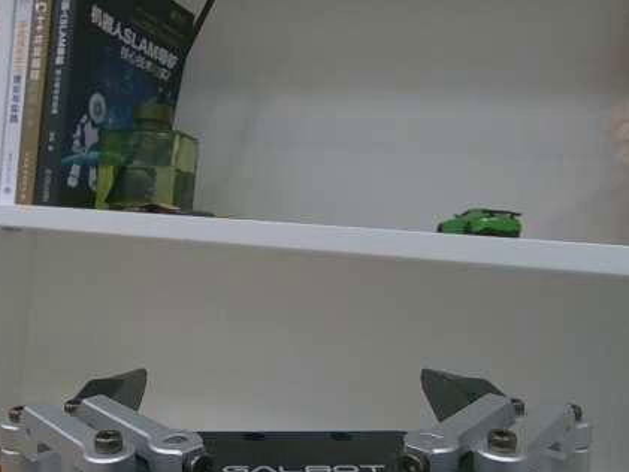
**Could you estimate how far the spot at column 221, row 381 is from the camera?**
around 67.1 centimetres

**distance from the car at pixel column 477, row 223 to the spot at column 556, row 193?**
around 22.1 centimetres

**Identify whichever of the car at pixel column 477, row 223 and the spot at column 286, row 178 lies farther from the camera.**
the spot at column 286, row 178

